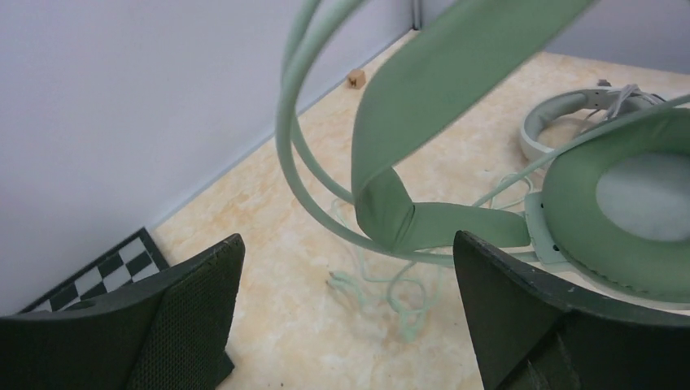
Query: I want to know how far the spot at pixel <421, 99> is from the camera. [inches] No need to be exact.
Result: Looks like 5 inches.
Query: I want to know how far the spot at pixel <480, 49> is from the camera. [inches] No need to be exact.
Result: Looks like 4 inches.
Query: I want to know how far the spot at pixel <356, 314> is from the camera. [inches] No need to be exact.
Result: Looks like 17 inches.
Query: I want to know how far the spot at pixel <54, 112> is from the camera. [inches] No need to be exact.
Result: Looks like 18 inches.
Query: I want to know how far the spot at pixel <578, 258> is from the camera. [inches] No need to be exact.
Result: Looks like 7 inches.
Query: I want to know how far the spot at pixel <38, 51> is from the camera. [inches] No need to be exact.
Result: Looks like 17 inches.
